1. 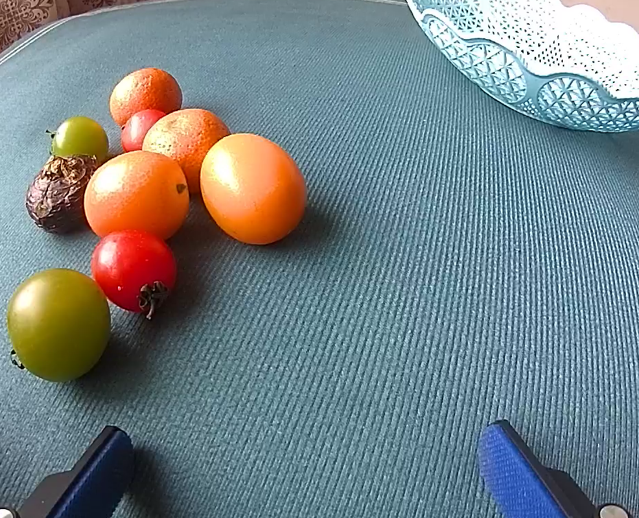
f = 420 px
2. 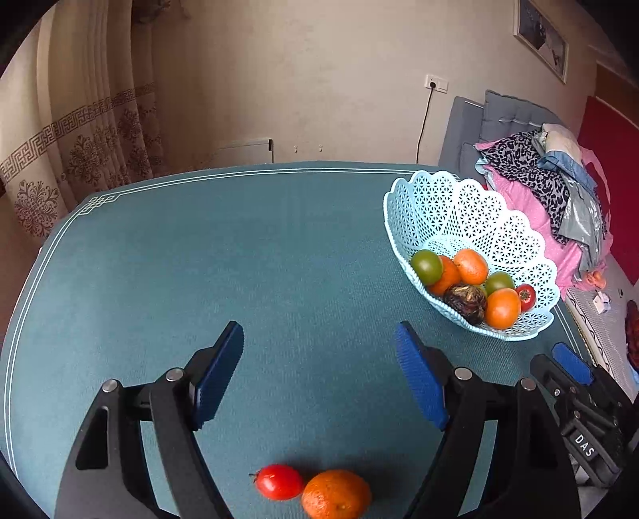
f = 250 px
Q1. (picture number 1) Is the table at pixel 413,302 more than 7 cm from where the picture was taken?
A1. Yes.

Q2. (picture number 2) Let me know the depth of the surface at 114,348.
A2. It's 15.0 cm away.

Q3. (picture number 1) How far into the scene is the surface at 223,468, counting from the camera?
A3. 10.2 cm or so.

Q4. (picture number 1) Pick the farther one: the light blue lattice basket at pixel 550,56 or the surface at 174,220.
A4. It would be the light blue lattice basket at pixel 550,56.

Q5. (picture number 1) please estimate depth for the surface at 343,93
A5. About 24.3 cm.

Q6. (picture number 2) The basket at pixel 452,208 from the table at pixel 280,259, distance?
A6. Close to 22.3 cm.

